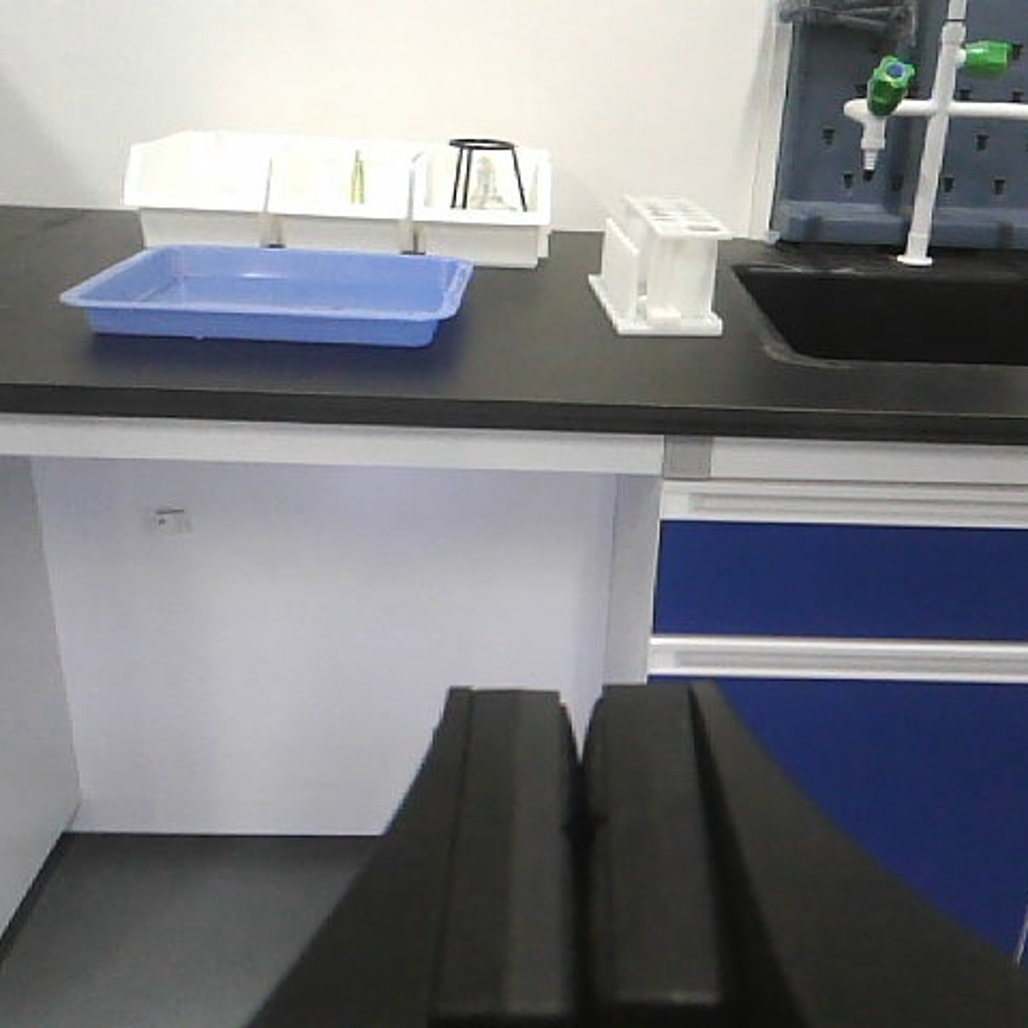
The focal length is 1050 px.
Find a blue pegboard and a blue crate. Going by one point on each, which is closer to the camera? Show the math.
Blue pegboard: at (1009, 170), depth ≈ 144.5 cm
Blue crate: at (232, 277), depth ≈ 109.6 cm
Depths: 109.6 < 144.5
Closer: blue crate
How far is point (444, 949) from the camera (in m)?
0.074
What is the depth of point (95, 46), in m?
1.372
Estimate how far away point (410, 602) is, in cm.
128.7
